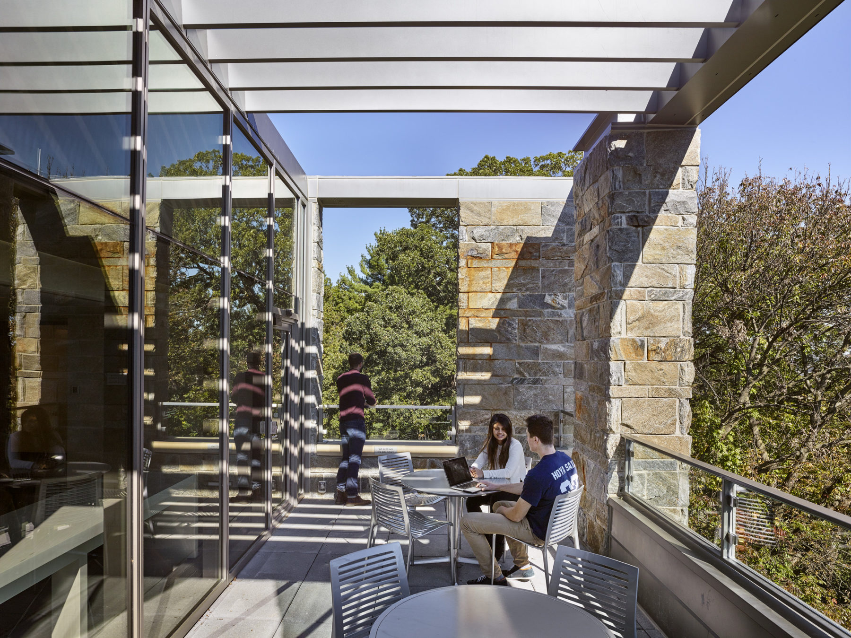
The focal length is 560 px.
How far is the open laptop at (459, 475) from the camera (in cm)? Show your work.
Opposite edges: (456, 458), (473, 493)
True span ≈ 29.6 cm
Apparent span = √((473 - 456)² + (493 - 458)²) = 39 px
Depth = focal length × true span / apparent span = 560 × 29.6 / 39 = 425.0 cm
